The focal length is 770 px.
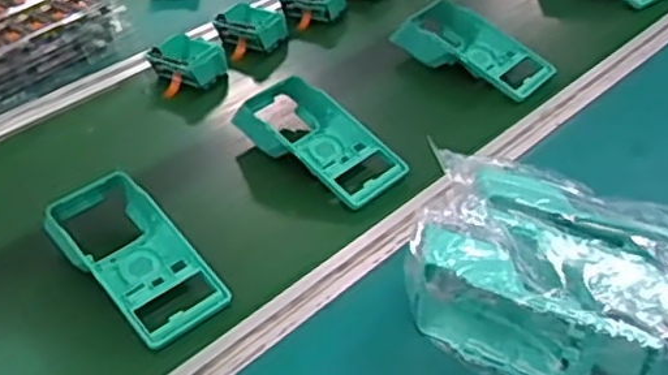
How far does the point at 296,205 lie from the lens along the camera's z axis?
74.5 centimetres

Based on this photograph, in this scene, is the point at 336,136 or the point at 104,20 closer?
the point at 336,136

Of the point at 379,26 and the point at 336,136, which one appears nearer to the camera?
the point at 336,136

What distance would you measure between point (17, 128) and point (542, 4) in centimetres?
74.6

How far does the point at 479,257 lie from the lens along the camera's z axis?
0.553 metres

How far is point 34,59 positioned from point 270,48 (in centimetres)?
28.3

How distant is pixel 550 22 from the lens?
43.46 inches

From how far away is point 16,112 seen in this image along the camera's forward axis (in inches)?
34.90

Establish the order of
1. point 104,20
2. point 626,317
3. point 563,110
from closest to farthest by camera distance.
point 626,317 < point 563,110 < point 104,20

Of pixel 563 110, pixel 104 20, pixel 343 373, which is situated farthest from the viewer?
pixel 104 20

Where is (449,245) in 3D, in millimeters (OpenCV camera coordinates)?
(85, 43, 567)

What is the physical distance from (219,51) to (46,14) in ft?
0.738

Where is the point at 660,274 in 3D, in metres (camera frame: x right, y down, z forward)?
(0.225, 0.060, 0.533)

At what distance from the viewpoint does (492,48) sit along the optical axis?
3.062 ft

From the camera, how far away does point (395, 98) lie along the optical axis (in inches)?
38.98

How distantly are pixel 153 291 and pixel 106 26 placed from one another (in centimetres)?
47.3

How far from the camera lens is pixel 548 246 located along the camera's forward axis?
1.867 feet

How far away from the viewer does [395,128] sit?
99.5 cm

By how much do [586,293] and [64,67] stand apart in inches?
26.63

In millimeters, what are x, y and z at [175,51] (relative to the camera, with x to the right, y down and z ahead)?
(-193, -165, 938)

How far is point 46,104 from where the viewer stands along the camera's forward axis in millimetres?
899

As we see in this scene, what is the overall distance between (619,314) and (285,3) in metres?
0.686

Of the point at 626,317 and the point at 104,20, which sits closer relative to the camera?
the point at 626,317
